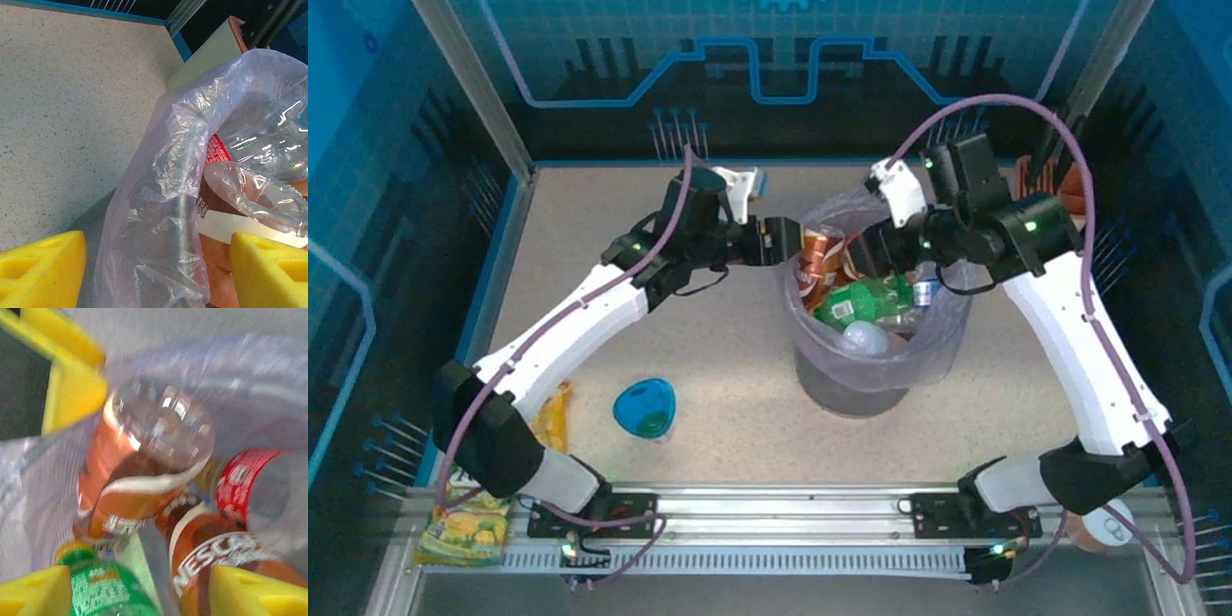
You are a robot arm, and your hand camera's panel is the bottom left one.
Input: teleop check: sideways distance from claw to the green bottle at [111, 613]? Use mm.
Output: Roughly 12 millimeters to the left.
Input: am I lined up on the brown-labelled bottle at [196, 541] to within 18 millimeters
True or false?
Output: false
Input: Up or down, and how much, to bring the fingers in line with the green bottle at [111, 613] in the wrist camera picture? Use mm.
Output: Moving 47 millimeters down aligns it.
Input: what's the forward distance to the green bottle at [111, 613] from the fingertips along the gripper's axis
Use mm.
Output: Approx. 25 millimeters.
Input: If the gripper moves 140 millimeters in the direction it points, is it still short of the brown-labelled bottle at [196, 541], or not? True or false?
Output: false
